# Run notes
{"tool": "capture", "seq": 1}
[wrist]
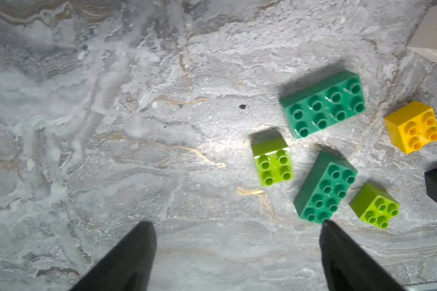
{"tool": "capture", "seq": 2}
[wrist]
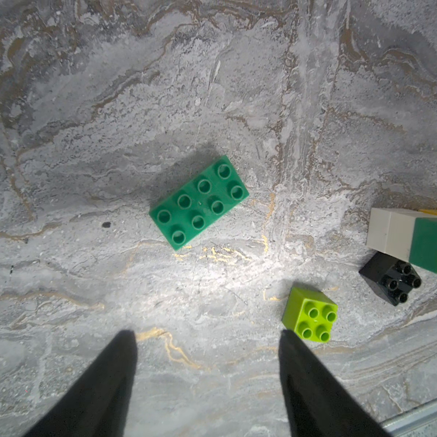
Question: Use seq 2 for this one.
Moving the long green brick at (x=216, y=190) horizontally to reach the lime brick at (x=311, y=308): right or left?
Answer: right

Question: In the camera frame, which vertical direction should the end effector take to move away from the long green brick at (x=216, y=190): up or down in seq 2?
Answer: down

